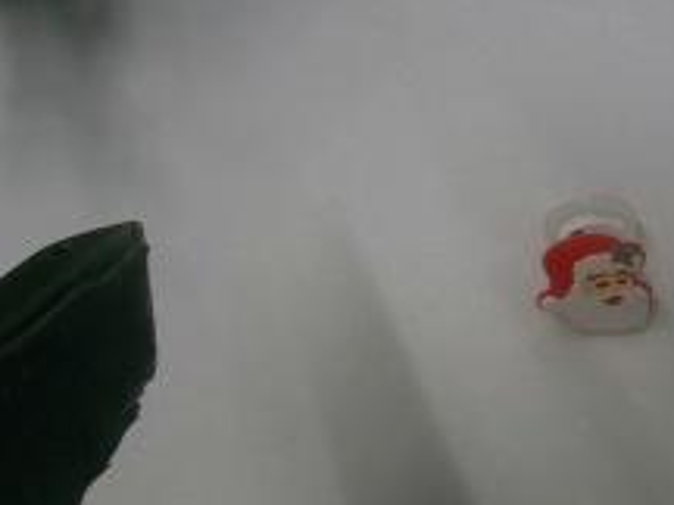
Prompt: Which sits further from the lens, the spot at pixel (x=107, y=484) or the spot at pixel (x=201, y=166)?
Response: spot at pixel (x=201, y=166)

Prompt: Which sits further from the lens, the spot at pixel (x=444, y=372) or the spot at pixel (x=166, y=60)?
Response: spot at pixel (x=166, y=60)

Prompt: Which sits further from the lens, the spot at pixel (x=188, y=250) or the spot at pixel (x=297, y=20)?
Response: spot at pixel (x=297, y=20)

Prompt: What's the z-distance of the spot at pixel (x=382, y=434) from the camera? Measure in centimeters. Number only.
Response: 14.3

